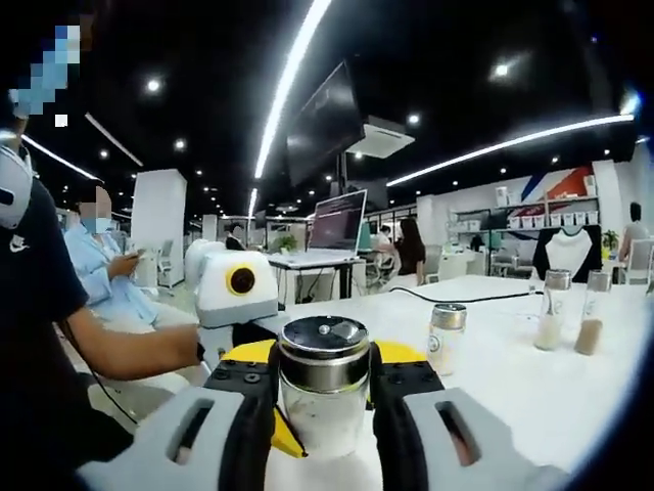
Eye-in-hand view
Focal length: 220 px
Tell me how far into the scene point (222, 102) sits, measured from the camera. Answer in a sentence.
That's 2229mm.
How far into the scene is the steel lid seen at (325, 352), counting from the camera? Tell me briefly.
Approximately 85mm.
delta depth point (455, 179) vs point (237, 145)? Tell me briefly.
1230mm behind.
